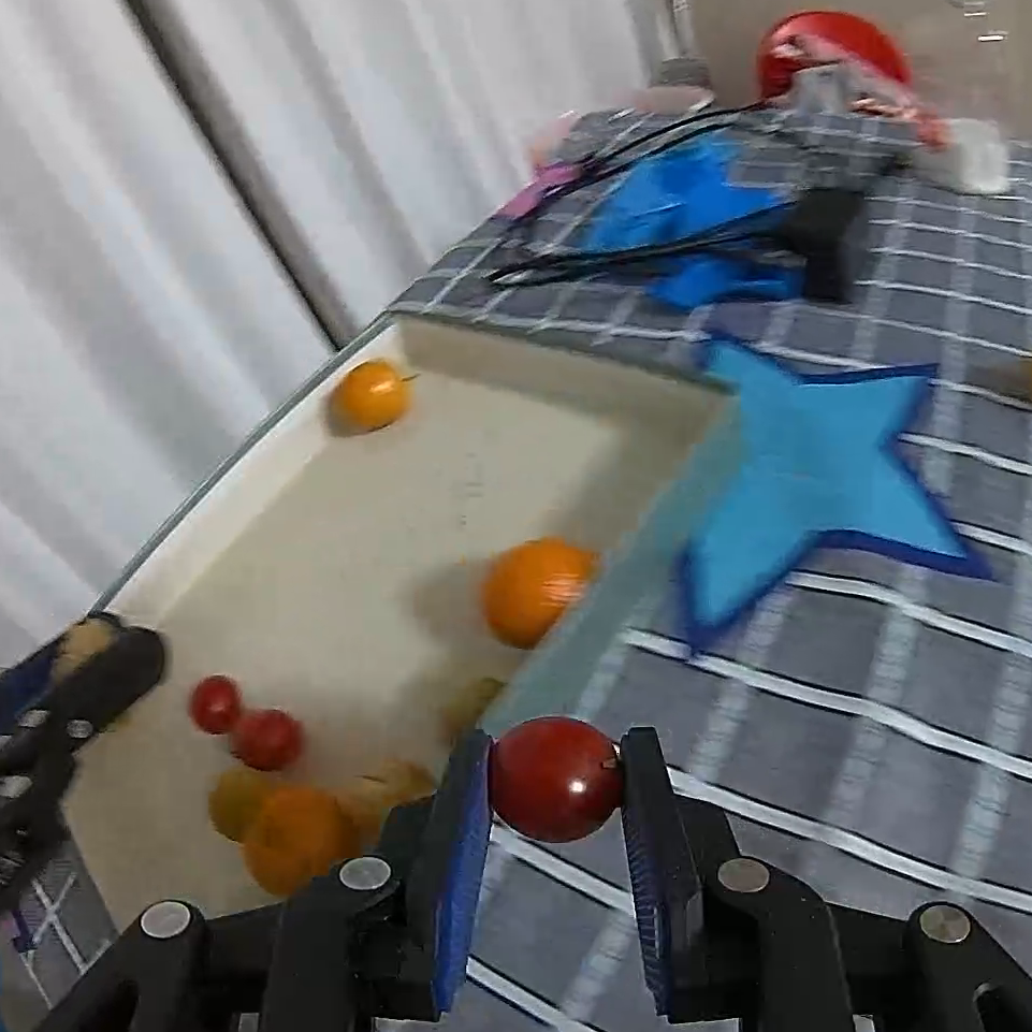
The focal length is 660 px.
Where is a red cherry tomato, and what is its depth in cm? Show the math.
Position in the image: (554, 782)
Edge pixels: (555, 716), (555, 841)
Apparent size = 841 − 716 = 125 px
True size ≈ 2.2 cm
Distance from the camera = focal length × true size / apparent size = 660 × 2.2 / 125 = 11.6 cm
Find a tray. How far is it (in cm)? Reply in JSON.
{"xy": [322, 573], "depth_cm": 27.2}
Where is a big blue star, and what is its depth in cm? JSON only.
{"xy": [823, 477], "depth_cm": 22.9}
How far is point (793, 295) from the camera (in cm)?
29.4
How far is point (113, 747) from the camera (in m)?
0.250
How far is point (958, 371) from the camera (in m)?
0.239
